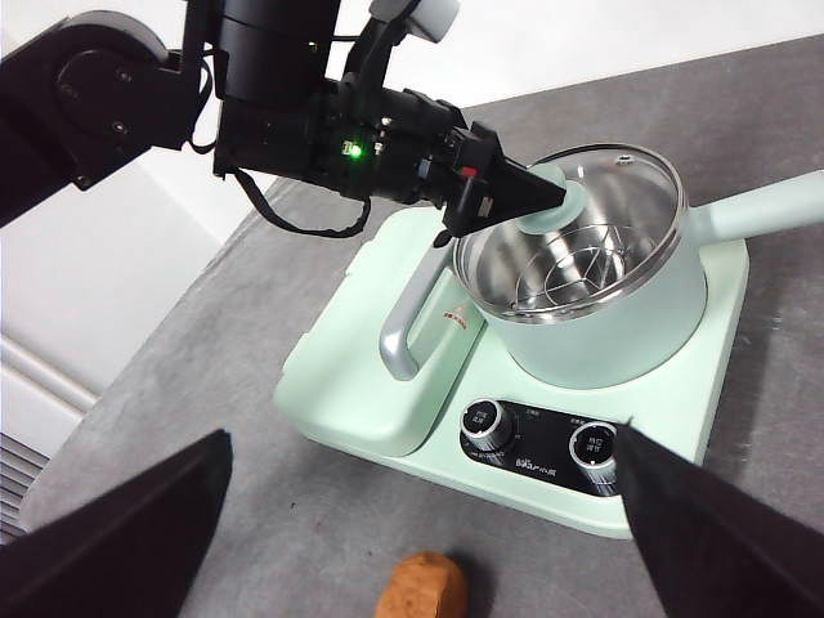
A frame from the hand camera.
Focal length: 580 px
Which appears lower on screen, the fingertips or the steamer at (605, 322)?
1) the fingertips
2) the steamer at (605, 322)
1
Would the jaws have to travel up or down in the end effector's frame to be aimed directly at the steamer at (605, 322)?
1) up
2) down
2
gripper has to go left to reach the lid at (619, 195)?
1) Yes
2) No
2
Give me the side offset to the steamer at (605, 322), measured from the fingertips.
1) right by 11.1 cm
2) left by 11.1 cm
1
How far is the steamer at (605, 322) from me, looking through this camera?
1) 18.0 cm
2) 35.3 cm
2
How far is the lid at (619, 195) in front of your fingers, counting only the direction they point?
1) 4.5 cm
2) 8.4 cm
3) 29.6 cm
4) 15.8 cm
3
